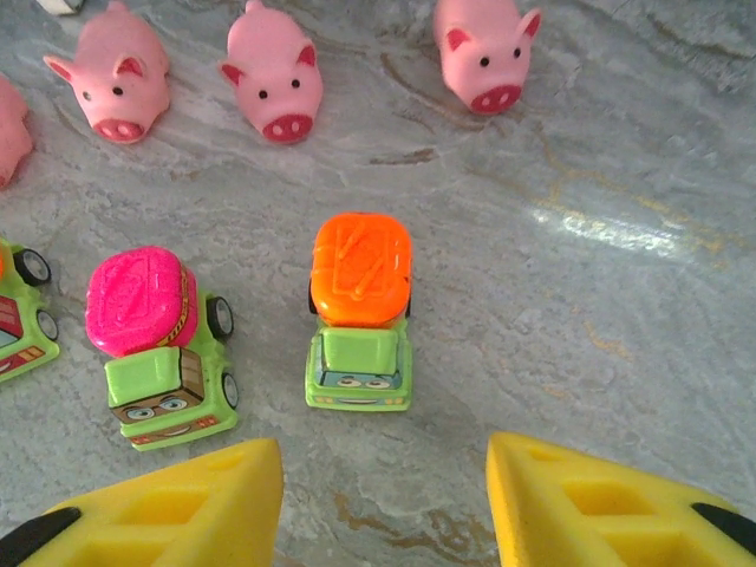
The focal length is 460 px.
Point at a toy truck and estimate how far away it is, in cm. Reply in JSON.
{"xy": [360, 278], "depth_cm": 11.3}
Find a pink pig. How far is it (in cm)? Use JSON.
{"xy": [116, 71], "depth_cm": 15.5}
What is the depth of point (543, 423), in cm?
13.0
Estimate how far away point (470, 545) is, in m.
0.12
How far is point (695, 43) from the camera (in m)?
0.17
